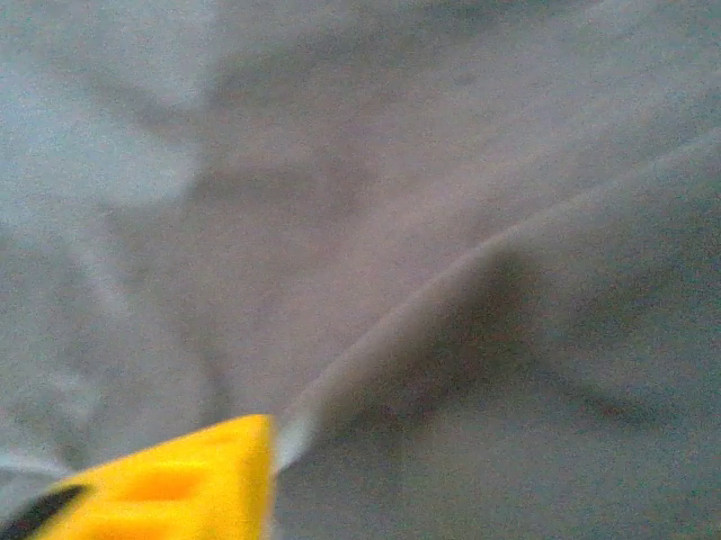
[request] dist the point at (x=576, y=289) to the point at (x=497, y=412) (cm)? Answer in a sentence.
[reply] The point at (x=497, y=412) lies at a distance from the point at (x=576, y=289) of about 5.4 cm.
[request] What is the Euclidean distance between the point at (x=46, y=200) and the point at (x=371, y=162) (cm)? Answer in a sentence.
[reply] The real-world distance between the point at (x=46, y=200) and the point at (x=371, y=162) is approximately 12.1 cm.
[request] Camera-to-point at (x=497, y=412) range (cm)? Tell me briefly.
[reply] The point at (x=497, y=412) is at a depth of 15.0 cm.
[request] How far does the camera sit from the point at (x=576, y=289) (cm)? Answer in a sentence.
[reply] From where the picture was taken, the point at (x=576, y=289) is about 16.1 cm away.
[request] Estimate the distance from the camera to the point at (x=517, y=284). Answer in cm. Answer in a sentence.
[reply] The camera is separated from the point at (x=517, y=284) by 16.1 cm.
